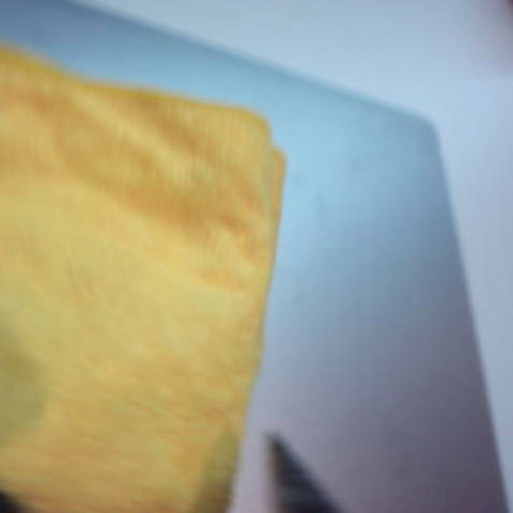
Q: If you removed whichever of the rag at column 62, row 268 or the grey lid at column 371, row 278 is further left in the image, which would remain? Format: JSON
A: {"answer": "the grey lid"}
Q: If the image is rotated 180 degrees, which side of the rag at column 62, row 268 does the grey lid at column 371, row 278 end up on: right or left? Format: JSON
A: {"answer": "left"}
